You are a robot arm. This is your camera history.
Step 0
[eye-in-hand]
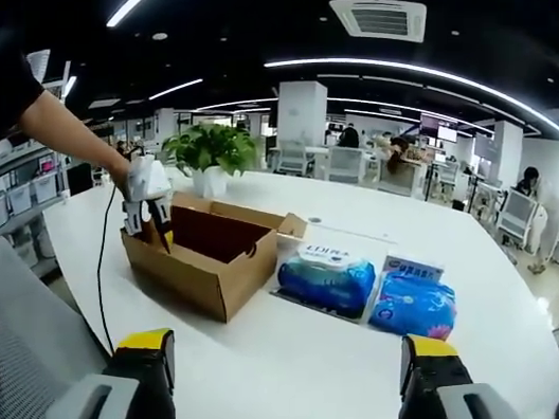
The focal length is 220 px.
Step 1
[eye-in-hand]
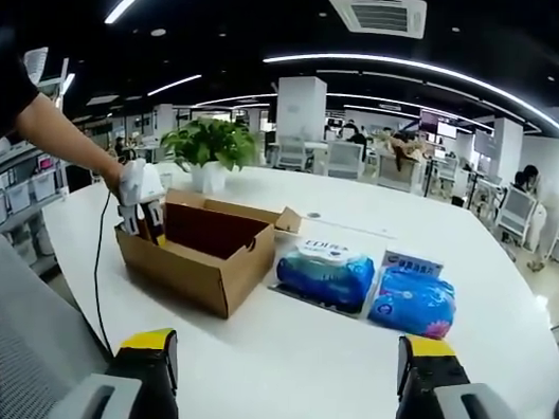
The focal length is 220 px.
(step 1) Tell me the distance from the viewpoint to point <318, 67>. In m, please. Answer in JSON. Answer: {"result_m": 4.630}
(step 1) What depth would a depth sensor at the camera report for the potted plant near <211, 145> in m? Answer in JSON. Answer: {"result_m": 0.770}
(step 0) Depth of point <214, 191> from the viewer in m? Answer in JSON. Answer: {"result_m": 0.869}
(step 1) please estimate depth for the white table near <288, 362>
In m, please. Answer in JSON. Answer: {"result_m": 0.221}
